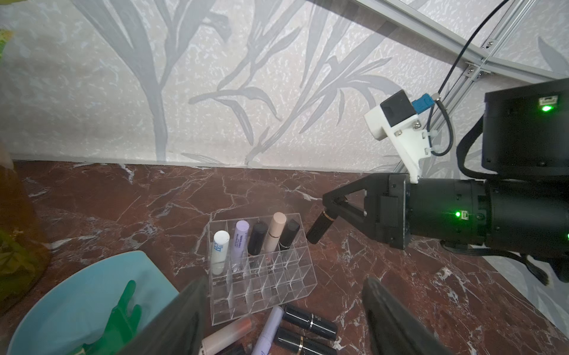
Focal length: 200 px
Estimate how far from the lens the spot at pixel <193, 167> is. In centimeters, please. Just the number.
45.4
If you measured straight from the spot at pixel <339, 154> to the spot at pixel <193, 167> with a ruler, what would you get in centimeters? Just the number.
44.0
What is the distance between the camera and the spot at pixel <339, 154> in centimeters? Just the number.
65.4
